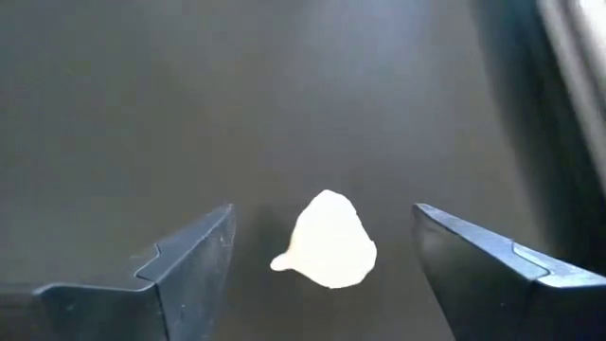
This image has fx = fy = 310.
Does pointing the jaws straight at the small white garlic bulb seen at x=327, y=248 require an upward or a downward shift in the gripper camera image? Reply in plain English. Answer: Camera frame says down.
